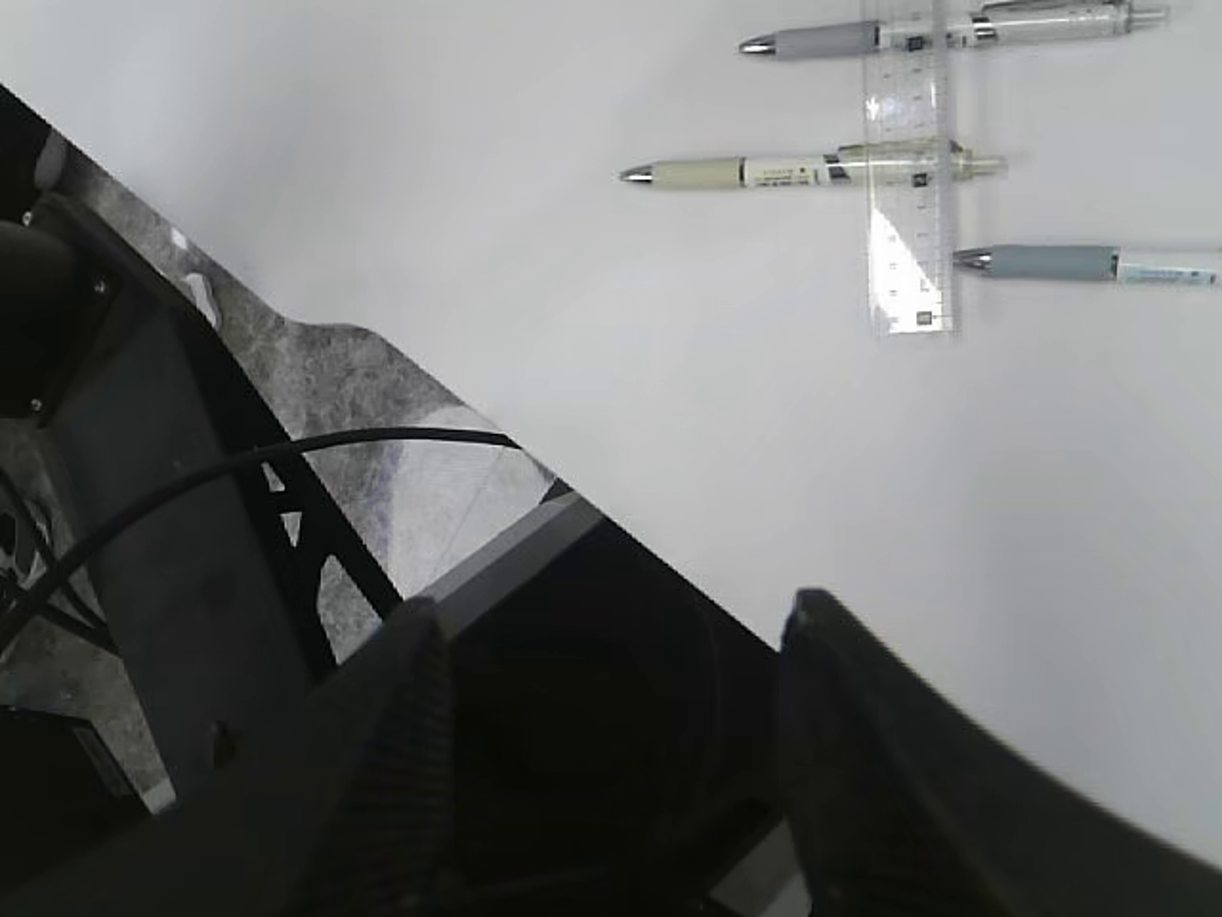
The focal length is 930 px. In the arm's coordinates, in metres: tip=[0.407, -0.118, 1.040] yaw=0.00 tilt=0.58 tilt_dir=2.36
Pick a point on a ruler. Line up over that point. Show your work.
Ruler: at (909, 243)
Where the gripper would land: (880, 472)
Gap right in the picture ≈ 0.011 m
Gap up in the picture ≈ 0.086 m
Picture right, in the arm's axes = (cos(yaw), sin(yaw)) = (cos(0.00), sin(0.00)) = (1.000, 0.000)
Picture up, in the arm's axes = (-sin(yaw), cos(yaw)) = (0.000, 1.000)
Move = gap right × picture right + gap up × picture up = 0.011 × (1.000, 0.000) + 0.086 × (0.000, 1.000) = (0.011, 0.086) m
Goal = tip + move = (0.407, -0.118) + (0.011, 0.086) = (0.418, -0.032) m
Distance to move = √(0.011² + 0.086²) = 0.087 m
Already lined up (within 0.02 m)? 0.087 ≥ 0.02, so no
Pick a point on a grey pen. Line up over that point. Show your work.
Grey pen: at (1003, 262)
Where the gripper would land: (880, 472)
Gap right in the picture ≈ 0.042 m
Gap up in the picture ≈ 0.077 m
Picture right, in the arm's axes = (cos(yaw), sin(yaw)) = (cos(0.00), sin(0.00)) = (1.000, 0.000)
Picture up, in the arm's axes = (-sin(yaw), cos(yaw)) = (0.000, 1.000)
Move = gap right × picture right + gap up × picture up = 0.042 × (1.000, 0.000) + 0.077 × (0.000, 1.000) = (0.042, 0.077) m
Goal = tip + move = (0.407, -0.118) + (0.042, 0.077) = (0.449, -0.041) m
Distance to move = √(0.042² + 0.077²) = 0.088 m
Already lined up (within 0.02 m)? 0.088 ≥ 0.02, so no
